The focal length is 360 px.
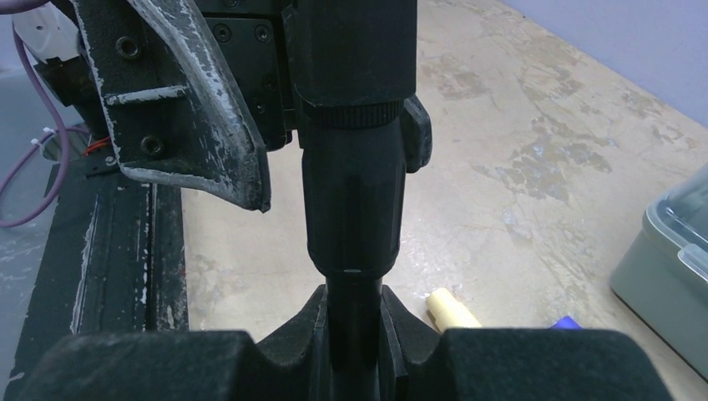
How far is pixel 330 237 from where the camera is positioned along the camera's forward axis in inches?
3.69

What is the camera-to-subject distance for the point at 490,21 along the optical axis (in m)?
0.74

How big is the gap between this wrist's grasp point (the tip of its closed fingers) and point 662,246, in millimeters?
257

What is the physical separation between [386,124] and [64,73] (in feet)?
1.68

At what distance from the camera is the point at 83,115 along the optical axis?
484mm

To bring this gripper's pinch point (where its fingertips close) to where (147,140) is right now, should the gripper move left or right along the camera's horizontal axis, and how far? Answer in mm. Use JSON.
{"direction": "left", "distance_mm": 63}

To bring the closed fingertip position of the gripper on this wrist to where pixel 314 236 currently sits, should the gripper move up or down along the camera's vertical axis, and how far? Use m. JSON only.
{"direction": "up", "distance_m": 0.028}

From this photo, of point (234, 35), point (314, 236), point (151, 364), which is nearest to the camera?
point (151, 364)

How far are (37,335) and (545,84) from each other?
72.5 cm

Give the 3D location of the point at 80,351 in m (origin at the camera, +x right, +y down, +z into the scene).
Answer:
(-0.025, 0.013, 0.032)

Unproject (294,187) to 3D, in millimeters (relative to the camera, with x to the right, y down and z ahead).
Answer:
(-84, -22, 462)

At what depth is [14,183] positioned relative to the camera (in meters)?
0.48

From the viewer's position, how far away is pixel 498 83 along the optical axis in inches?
23.24

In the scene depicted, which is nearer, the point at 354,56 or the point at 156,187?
the point at 354,56

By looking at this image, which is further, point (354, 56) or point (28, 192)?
point (28, 192)

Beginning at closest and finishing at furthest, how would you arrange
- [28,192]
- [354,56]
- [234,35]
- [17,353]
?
[354,56] → [234,35] → [17,353] → [28,192]

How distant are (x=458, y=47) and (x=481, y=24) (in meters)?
0.11

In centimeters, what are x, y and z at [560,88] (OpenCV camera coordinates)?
(32.0, -18.7, 57.5)

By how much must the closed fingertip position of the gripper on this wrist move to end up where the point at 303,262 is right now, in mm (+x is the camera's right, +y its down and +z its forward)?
(-59, 26, 243)

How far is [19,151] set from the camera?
20.40 inches

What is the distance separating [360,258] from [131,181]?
487mm

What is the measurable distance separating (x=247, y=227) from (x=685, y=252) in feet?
1.31

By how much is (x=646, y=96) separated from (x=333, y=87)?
0.67 metres

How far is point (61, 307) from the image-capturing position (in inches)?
14.08

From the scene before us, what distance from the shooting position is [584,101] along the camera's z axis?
0.55 m

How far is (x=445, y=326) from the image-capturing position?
1.034 feet

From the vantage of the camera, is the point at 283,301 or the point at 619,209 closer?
the point at 283,301
